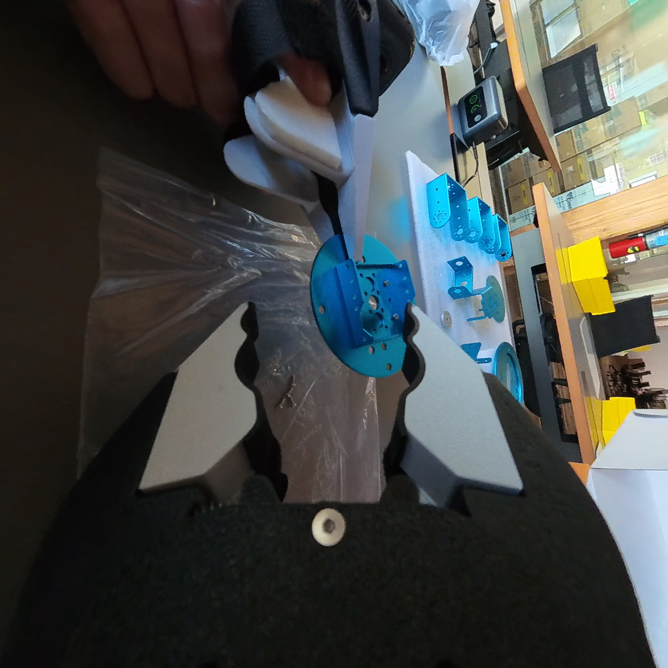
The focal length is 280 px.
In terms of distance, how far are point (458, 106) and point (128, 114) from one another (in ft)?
1.83

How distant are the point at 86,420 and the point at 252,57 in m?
0.15

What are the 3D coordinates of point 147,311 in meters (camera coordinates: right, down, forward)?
(-0.088, -0.010, 0.132)

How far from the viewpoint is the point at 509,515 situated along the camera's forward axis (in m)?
0.06

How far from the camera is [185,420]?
7.4 centimetres

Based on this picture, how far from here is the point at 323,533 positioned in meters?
0.05

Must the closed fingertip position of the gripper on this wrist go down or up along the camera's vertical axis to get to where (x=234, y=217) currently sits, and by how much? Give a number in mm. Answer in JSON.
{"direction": "up", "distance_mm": 55}

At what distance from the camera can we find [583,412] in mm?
905

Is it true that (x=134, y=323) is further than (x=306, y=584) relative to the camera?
Yes

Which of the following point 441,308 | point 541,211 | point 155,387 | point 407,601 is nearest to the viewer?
point 407,601

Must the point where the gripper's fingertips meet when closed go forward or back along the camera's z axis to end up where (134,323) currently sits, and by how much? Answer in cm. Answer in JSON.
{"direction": "back", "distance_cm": 2.4}

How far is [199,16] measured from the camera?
0.10m

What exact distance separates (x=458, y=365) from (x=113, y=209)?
16.2 centimetres

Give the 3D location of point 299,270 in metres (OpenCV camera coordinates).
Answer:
(-0.025, -0.045, 0.198)

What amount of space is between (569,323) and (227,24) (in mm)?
1205

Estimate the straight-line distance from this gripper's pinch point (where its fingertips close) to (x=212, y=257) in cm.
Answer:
7.3

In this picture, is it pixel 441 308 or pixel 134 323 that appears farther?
pixel 441 308

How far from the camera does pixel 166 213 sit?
0.473 feet

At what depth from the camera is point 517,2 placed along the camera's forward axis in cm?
133.4

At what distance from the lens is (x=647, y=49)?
2860mm

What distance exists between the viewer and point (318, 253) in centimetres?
13.5

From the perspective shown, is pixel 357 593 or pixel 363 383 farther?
pixel 363 383

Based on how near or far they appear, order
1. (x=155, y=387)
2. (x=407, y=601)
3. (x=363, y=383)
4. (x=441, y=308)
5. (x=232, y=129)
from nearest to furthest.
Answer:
1. (x=407, y=601)
2. (x=155, y=387)
3. (x=232, y=129)
4. (x=363, y=383)
5. (x=441, y=308)

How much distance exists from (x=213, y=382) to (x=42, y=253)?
0.311 feet

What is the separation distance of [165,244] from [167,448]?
0.373 ft

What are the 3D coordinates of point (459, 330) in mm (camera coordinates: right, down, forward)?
(160, -5, 356)

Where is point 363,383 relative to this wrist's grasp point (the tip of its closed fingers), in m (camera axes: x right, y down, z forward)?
(0.025, 0.055, 0.074)
